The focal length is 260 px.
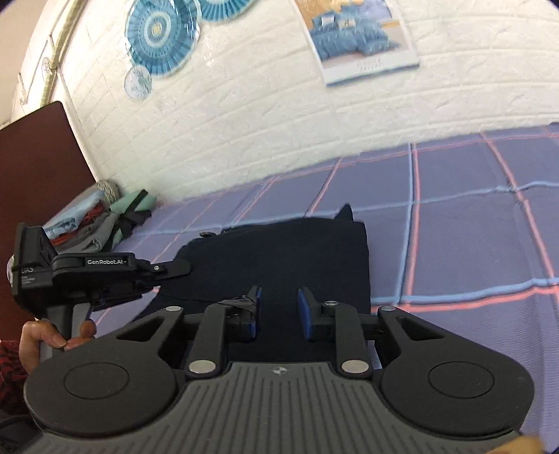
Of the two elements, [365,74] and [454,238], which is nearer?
[454,238]

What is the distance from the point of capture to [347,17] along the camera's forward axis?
37.0 centimetres

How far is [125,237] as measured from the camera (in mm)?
655

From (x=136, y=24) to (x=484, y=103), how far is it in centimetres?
89.5

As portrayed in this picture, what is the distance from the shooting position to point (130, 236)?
65.9 centimetres

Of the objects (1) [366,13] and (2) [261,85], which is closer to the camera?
(1) [366,13]

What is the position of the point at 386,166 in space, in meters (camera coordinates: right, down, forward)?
(0.182, -0.099, 0.396)

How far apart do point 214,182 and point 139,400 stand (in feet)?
2.240

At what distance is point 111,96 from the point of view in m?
0.662

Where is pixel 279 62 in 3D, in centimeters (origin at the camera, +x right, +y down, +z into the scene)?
(0.5, -34.2, 46.6)

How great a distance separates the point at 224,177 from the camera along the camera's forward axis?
2.198ft

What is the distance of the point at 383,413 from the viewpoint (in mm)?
38

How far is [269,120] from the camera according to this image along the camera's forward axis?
1.796ft

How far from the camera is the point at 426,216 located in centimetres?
26.3

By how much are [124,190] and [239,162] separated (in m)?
0.525

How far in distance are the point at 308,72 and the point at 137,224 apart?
0.613m

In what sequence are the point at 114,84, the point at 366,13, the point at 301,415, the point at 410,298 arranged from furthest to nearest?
the point at 114,84 > the point at 366,13 > the point at 410,298 > the point at 301,415

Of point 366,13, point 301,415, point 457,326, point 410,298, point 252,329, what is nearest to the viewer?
point 301,415

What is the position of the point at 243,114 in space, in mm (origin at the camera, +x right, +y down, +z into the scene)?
(-78, -257, 557)

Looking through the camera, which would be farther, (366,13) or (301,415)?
(366,13)

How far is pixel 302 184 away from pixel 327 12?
0.364m

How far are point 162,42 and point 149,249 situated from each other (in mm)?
533

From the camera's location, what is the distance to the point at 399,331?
0.069 meters
